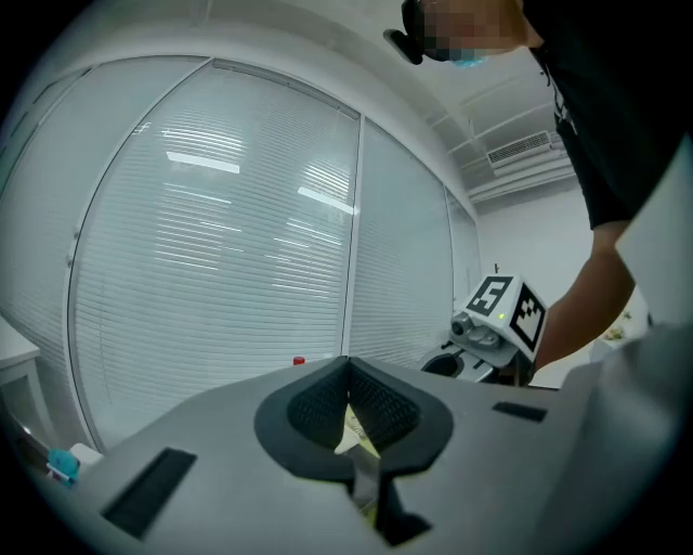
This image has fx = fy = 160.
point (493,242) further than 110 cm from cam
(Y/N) Y
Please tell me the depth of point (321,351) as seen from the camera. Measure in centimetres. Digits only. 61
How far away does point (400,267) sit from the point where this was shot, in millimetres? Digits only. 898
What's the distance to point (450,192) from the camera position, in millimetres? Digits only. 1521
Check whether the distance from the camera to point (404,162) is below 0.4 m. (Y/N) N
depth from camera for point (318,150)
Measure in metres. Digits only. 0.68
